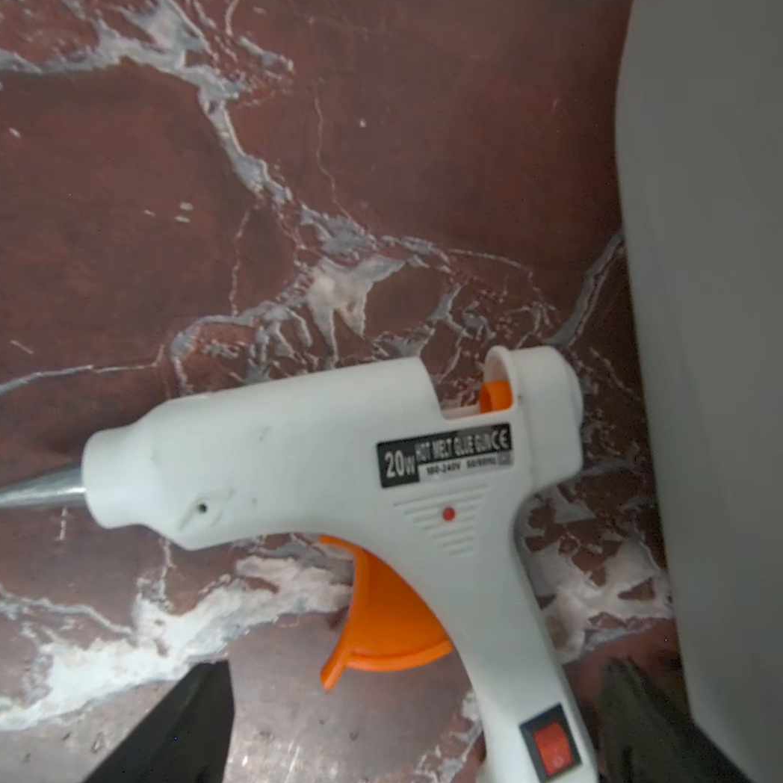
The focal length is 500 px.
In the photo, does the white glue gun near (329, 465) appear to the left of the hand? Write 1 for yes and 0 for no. 1
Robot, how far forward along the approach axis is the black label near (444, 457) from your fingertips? 2.8 centimetres
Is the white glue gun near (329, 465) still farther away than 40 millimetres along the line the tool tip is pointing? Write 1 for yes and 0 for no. 0
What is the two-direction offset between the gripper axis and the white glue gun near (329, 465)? left 1.8 centimetres; up 3.0 centimetres
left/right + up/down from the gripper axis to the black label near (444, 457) right 0.6 centimetres; up 3.0 centimetres
